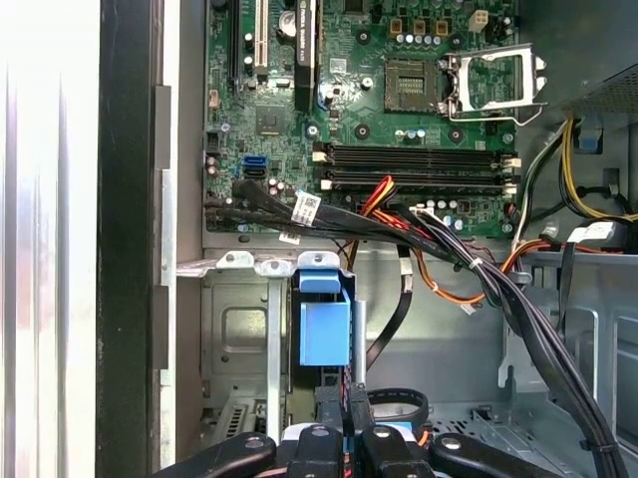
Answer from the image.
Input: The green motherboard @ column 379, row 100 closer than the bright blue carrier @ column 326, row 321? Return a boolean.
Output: False
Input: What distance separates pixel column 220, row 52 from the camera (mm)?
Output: Approximately 300 millimetres
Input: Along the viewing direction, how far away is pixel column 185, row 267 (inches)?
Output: Approximately 7.4 inches
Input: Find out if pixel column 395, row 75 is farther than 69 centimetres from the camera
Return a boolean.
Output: False
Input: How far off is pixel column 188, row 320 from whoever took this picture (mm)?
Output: Approximately 270 millimetres
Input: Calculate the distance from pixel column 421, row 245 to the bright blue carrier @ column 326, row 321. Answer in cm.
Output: Approximately 11.0 centimetres
